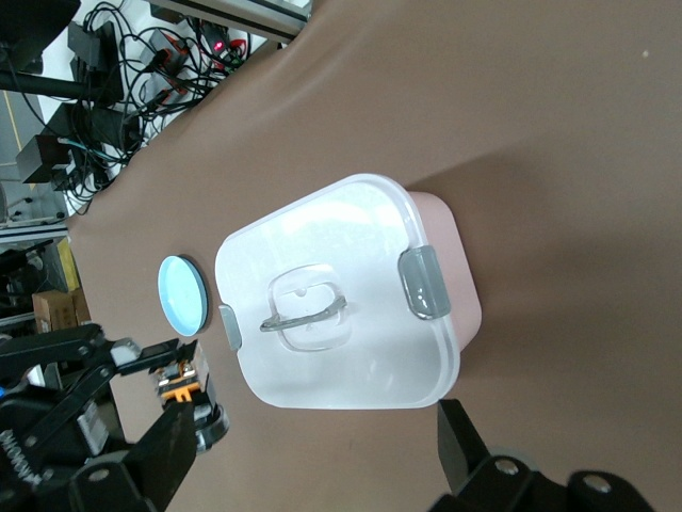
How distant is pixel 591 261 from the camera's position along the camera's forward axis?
0.42 meters

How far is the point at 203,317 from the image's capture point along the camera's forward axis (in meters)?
0.88

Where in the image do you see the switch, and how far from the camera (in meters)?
[182,383], 0.261 meters

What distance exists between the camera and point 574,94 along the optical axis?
1.321 feet

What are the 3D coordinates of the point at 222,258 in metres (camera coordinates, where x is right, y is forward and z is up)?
(-0.162, 0.549, -0.001)

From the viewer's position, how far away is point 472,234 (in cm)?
49.2

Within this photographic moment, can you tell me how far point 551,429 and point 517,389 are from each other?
0.05 metres

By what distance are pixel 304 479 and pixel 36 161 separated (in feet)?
3.55

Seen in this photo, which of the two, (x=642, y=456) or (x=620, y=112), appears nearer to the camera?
(x=620, y=112)

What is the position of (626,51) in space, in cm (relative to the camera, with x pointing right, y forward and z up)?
(25.8, 37.2, 18.8)

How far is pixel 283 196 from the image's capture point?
0.68 m

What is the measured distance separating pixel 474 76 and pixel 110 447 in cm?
49.3

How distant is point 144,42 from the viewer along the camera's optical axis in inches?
31.20

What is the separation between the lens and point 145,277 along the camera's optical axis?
3.432 ft

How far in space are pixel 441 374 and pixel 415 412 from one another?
0.812ft

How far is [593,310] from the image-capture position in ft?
1.39

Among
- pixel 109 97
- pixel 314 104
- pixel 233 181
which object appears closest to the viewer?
pixel 314 104
